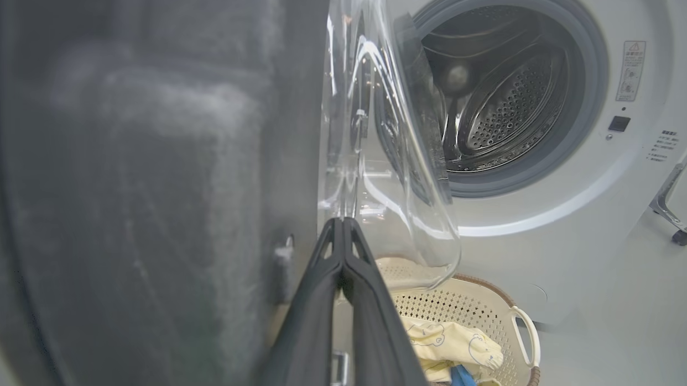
Guess how far point (433, 373) is from the lens.
[a] 0.449 m
[b] 0.717 m
[c] 0.281 m
[a] 0.449 m
distance from camera to point (598, 206)?
[a] 0.833 m
[b] 0.430 m
[b] 0.430 m
If you measured straight from point (589, 187) to point (578, 220) with a ruler, what would you get?
[a] 0.058 m
[b] 0.117 m
[c] 0.165 m
[d] 0.082 m
[a] 0.058 m
nearer the camera? point (516, 239) or point (539, 321)
[a] point (539, 321)
[b] point (516, 239)
[b] point (516, 239)
